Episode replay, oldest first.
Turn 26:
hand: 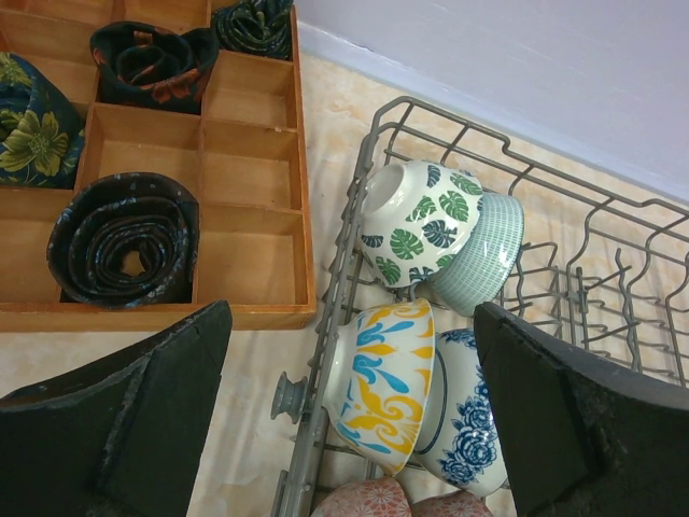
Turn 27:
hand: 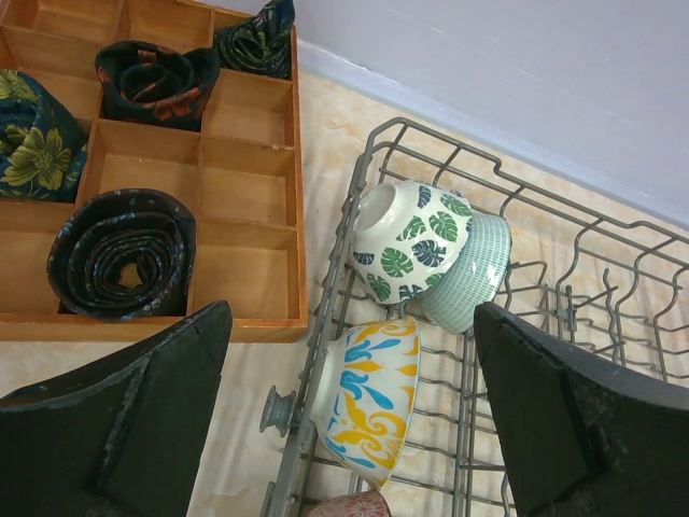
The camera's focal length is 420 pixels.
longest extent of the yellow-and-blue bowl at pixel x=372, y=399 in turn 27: 9 centimetres
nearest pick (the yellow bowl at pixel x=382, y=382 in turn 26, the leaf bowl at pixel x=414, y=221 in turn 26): The yellow bowl
